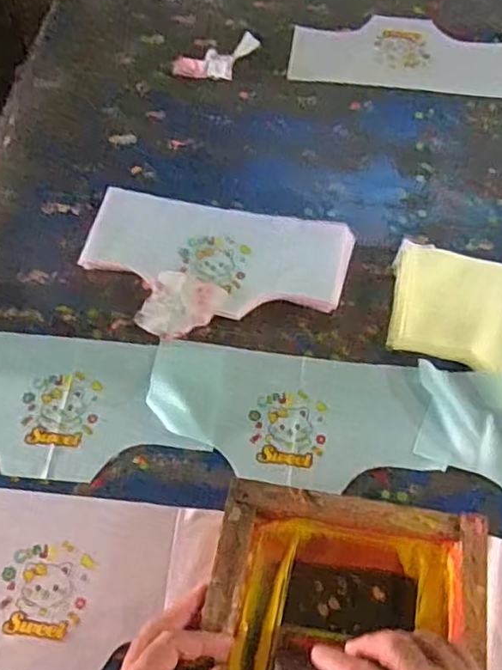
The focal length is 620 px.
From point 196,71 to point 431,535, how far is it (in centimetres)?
69.7

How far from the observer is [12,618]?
52.8 cm

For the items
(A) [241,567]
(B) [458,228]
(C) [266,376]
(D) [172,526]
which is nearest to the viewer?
(A) [241,567]

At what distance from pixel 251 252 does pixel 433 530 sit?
1.170 ft

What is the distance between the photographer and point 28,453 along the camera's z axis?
0.601 meters

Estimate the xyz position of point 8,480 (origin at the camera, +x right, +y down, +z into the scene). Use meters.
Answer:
(-0.230, 0.138, 0.587)

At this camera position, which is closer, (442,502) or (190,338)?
(442,502)

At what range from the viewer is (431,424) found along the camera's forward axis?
61.6 cm

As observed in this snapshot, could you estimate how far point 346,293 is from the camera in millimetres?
701

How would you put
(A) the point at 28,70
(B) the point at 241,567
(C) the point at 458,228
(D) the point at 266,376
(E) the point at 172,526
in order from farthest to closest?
(A) the point at 28,70 > (C) the point at 458,228 > (D) the point at 266,376 > (E) the point at 172,526 > (B) the point at 241,567

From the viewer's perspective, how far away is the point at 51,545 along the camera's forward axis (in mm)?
556

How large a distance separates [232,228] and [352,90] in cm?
32.0

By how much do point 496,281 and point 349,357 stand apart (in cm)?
17.8

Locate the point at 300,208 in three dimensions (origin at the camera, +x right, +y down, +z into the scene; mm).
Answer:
(61, -153, 770)

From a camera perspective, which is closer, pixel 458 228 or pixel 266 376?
pixel 266 376

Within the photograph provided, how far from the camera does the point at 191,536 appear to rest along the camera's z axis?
0.559 m

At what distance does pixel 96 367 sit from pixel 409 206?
0.423 meters

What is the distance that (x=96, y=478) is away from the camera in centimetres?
59.1

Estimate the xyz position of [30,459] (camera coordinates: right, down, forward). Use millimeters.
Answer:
(-212, 120, 598)

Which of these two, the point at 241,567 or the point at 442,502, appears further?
the point at 442,502

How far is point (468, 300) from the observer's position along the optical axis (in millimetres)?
665

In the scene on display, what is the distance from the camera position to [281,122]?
2.794ft

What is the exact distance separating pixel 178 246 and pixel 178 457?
24.2cm
